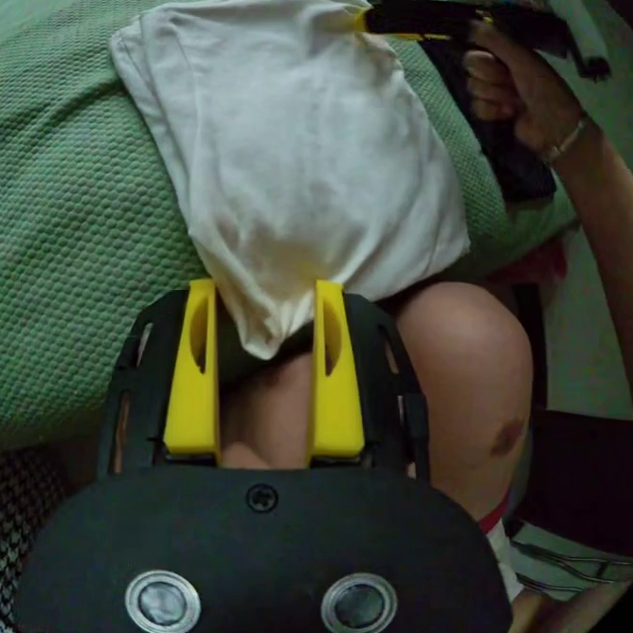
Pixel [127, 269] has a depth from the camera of 16.9 cm.
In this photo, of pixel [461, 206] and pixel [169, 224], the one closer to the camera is pixel [169, 224].
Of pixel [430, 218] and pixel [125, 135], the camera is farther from pixel [430, 218].
